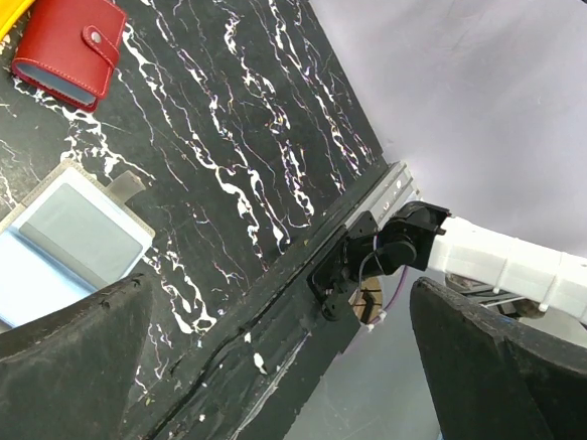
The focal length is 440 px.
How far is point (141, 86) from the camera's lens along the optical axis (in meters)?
0.455

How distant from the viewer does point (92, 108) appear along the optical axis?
403 mm

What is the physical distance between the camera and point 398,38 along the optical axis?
73.8cm

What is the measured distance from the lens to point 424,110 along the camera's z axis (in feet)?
2.545

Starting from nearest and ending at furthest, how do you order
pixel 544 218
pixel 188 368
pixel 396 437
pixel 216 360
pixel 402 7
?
pixel 188 368, pixel 216 360, pixel 396 437, pixel 402 7, pixel 544 218

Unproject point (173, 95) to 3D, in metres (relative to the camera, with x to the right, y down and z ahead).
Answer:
(-0.133, -0.138, 0.484)

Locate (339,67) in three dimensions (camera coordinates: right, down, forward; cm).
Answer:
(8.1, -26.6, 77.0)

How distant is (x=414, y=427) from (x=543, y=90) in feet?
1.830

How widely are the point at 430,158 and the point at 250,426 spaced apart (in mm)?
578

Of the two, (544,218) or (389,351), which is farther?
(544,218)

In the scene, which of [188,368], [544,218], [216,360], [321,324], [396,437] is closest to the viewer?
[188,368]

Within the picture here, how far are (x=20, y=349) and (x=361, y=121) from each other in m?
0.751

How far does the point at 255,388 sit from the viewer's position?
47.0cm

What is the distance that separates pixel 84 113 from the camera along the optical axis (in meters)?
0.401

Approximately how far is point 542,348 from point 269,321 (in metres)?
0.445

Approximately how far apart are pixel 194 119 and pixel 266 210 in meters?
0.139

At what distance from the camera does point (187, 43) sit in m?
0.519

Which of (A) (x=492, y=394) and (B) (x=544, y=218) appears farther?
(B) (x=544, y=218)

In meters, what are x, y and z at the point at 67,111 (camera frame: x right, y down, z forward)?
(-0.204, -0.098, 0.391)

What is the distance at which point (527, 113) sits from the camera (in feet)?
2.295

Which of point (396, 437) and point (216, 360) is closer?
point (216, 360)

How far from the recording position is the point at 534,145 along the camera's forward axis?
2.351ft

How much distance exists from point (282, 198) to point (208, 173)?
0.118 meters
